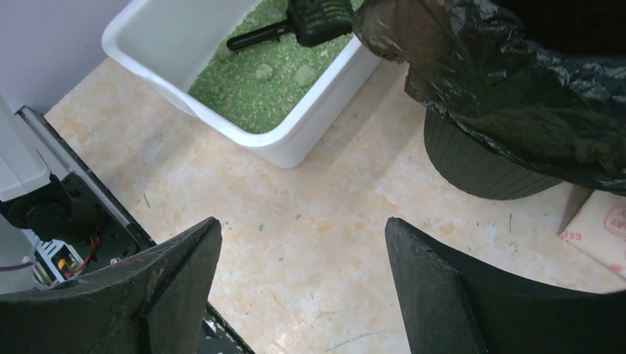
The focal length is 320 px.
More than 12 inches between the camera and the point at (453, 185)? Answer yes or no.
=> yes
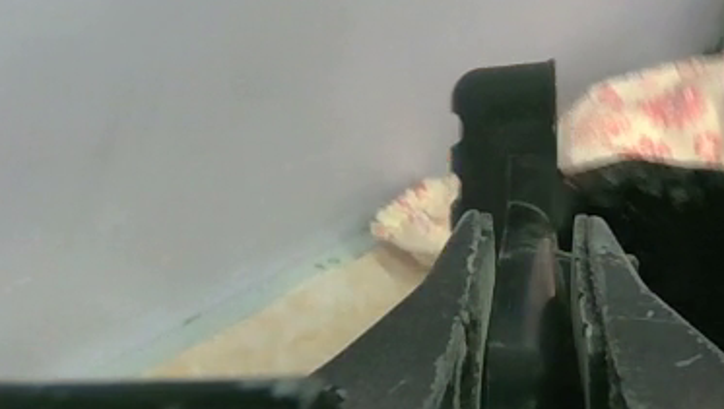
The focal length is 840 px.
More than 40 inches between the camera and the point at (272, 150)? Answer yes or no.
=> no
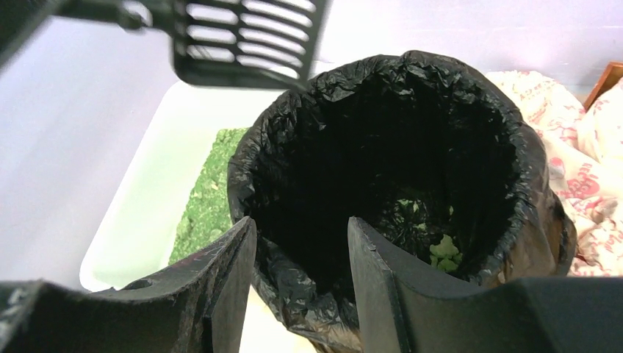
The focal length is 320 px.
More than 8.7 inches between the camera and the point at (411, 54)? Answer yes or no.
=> yes
